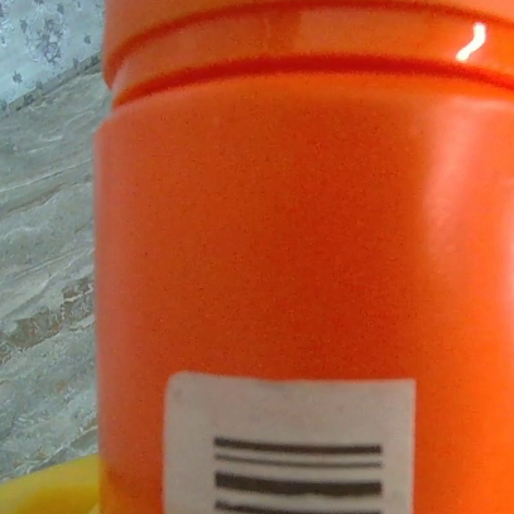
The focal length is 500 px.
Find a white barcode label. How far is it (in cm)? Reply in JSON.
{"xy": [288, 475], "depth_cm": 4.5}
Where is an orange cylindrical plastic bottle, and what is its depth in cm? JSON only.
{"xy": [339, 153], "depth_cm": 4.2}
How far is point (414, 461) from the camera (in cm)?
4.5
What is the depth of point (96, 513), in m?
0.06
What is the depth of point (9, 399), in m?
0.32
